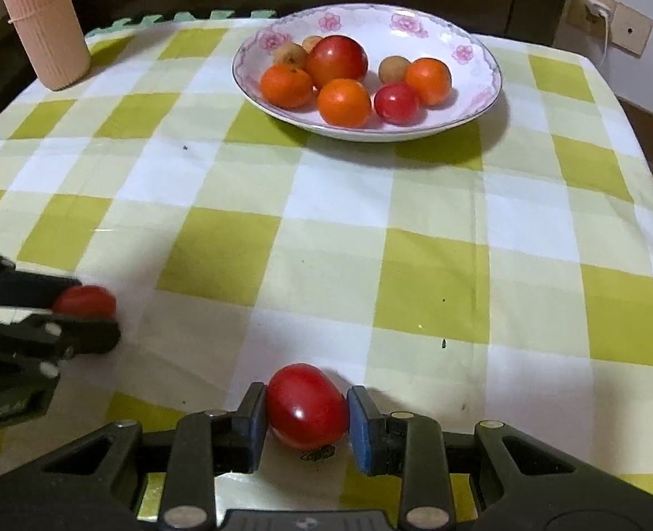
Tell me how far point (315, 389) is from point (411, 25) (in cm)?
30.4

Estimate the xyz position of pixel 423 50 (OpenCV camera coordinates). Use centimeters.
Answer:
(8.0, -17.5, 29.7)

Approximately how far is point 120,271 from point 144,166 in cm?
8.3

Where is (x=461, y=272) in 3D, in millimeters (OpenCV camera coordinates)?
(68, 3, 202)

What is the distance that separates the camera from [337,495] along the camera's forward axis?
5.78 inches

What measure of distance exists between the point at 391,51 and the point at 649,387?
0.299 m

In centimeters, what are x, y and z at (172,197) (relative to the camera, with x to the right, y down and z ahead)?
(-9.2, -4.2, 23.6)

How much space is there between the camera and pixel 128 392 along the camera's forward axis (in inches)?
6.74

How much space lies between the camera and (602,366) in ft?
0.555

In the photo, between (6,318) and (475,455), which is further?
(6,318)

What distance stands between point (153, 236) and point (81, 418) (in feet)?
0.356

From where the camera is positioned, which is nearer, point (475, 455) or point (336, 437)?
point (475, 455)

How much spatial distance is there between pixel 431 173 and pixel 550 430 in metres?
0.157

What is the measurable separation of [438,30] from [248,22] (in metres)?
0.188

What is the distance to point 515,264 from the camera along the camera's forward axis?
203 millimetres

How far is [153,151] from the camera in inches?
10.21

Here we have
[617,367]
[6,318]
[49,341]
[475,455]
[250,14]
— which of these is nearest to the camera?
[475,455]

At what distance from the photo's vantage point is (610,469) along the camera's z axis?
0.141m

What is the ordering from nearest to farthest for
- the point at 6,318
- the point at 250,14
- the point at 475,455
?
the point at 475,455, the point at 6,318, the point at 250,14

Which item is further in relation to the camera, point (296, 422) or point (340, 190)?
point (340, 190)

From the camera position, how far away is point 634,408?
0.508 feet

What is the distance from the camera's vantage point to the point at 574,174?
238 millimetres

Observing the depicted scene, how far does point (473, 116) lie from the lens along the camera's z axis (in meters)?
0.217
